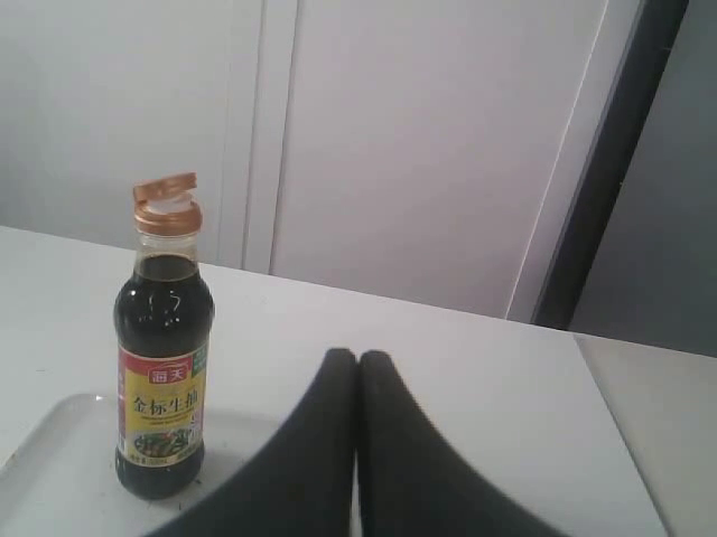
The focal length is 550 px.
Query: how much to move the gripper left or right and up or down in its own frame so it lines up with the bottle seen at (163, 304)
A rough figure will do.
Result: Left by 5 inches, down by 4 inches.
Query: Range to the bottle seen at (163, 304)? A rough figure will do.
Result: ~14 inches.
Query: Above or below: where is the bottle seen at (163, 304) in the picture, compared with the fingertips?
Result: Above.
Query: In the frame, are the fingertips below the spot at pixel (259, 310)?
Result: Yes.
